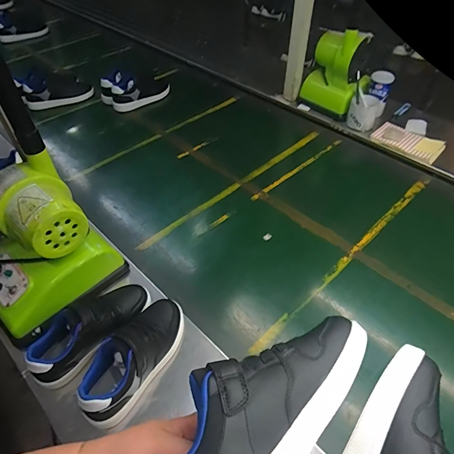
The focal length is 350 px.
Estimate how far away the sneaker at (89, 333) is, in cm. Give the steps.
Edge pixels: (39, 383), (141, 285)
True size across the line of sight ~ 24.2 cm
Apparent size = sqrt((141 - 39)**2 + (383 - 285)**2) = 141 px
Distance from the camera = focal length * true size / apparent size = 350 * 24.2 / 141 = 60.1 cm
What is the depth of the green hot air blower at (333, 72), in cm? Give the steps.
Edge pixels: (356, 29), (326, 112)
True size across the line of sight ~ 27.2 cm
Apparent size = sqrt((356 - 326)**2 + (112 - 29)**2) = 88 px
Distance from the camera = focal length * true size / apparent size = 350 * 27.2 / 88 = 108.2 cm
